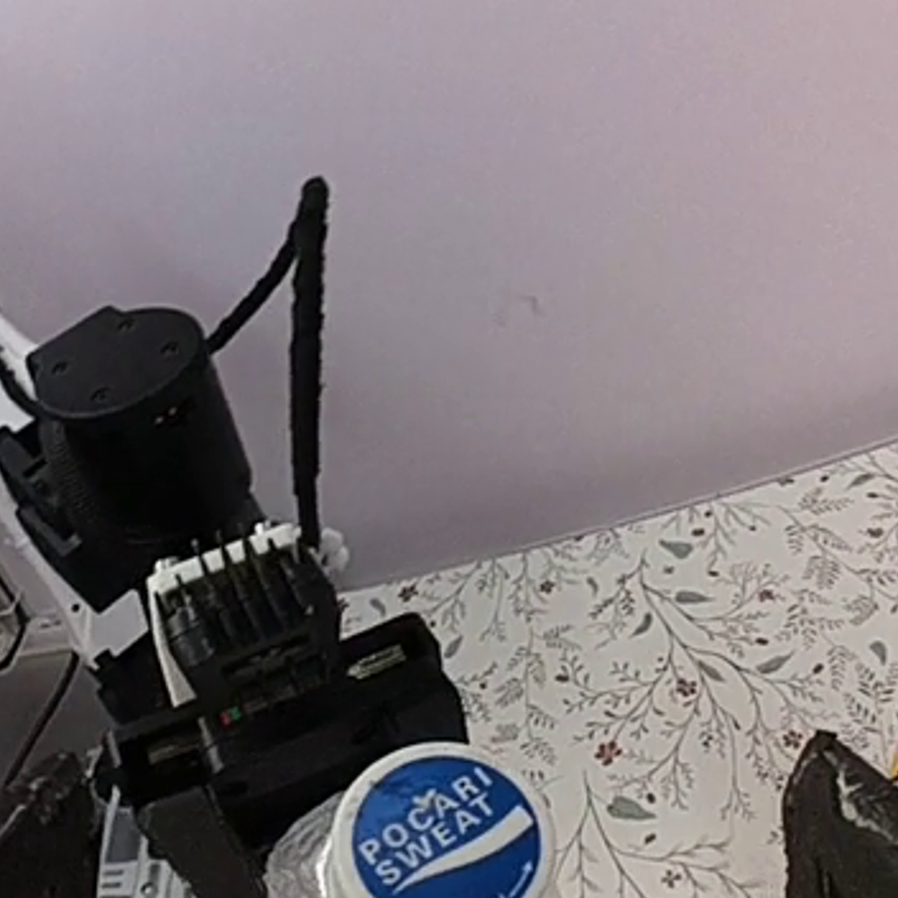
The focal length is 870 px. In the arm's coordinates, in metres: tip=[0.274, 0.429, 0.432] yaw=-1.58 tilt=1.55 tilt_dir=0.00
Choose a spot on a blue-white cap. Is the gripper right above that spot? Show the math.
Blue-white cap: at (442, 838)
Where the gripper would land: (461, 847)
Gap right in the image ≈ -0.002 m
Gap up in the image ≈ 0.002 m
Image right, in the arm's axes = (cos(yaw), sin(yaw)) = (cos(-1.58), sin(-1.58)) = (-0.009, -1.000)
Image up, in the arm's axes = (-sin(yaw), cos(yaw)) = (1.000, -0.009)
Move = gap right × image right + gap up × image up = -0.002 × (-0.009, -1.000) + 0.002 × (1.000, -0.009) = (0.002, 0.002) m
Goal = tip + move = (0.274, 0.429) + (0.002, 0.002) = (0.276, 0.431) m
Length of the move = √(0.002² + 0.002²) = 0.003 m
Lined up (within 0.02 m)? 0.003 < 0.02, so yes
